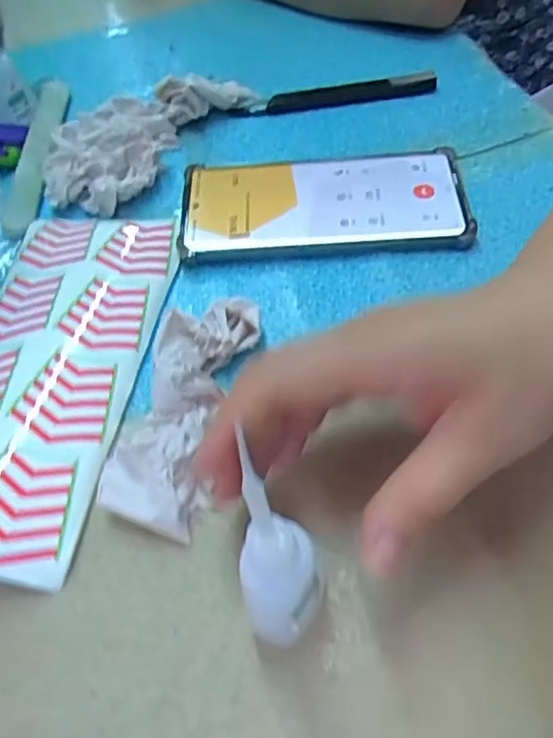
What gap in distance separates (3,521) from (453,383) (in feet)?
0.600

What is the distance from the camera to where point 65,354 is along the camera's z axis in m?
0.290

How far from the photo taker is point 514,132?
0.392 meters

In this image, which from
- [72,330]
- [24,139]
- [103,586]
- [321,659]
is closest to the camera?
[321,659]

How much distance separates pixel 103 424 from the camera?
0.275m

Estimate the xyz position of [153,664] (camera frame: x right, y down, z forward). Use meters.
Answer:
(-0.046, 0.110, 0.220)

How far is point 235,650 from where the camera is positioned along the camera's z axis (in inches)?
8.61

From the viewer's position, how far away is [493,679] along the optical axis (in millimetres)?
207

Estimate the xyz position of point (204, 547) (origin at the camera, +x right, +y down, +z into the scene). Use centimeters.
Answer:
(-2.9, 7.3, 24.3)

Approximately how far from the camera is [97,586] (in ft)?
0.782

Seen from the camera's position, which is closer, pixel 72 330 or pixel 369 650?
pixel 369 650

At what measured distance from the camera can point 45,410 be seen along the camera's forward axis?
0.882 ft

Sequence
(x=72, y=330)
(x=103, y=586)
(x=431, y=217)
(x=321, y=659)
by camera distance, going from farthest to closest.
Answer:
(x=431, y=217) > (x=72, y=330) > (x=103, y=586) > (x=321, y=659)

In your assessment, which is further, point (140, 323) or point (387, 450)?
point (140, 323)

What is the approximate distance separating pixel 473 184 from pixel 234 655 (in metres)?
0.294

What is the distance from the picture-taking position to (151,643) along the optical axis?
0.225 metres

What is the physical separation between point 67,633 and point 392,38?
484 millimetres

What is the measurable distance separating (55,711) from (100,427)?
0.114m

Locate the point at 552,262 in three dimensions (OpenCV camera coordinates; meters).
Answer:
(0.102, -0.039, 0.220)

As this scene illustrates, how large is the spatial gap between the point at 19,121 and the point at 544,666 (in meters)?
0.469

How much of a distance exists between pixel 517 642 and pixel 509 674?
11 millimetres

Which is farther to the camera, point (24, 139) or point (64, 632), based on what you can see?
point (24, 139)

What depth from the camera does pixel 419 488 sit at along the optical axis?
190 millimetres
